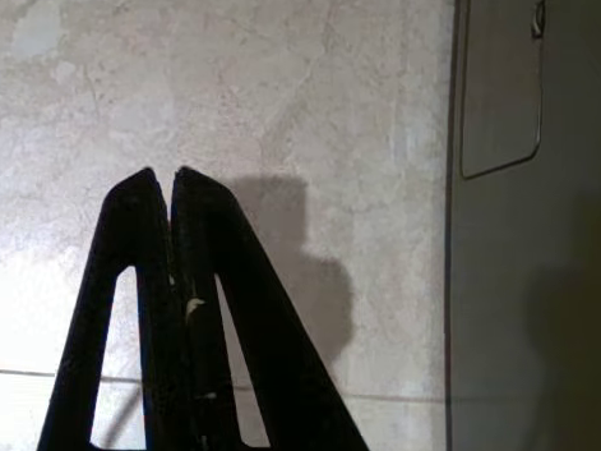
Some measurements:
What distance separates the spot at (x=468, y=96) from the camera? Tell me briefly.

About 609 mm.

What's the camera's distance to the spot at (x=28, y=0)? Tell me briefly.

586 mm or so.

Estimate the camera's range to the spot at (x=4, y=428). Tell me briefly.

The camera is 561 mm from the spot at (x=4, y=428).

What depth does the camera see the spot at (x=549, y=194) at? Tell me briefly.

Looks like 494 mm.

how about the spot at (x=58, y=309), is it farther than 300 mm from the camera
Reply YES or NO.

YES

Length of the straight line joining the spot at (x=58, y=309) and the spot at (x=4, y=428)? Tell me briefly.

I get 93 mm.

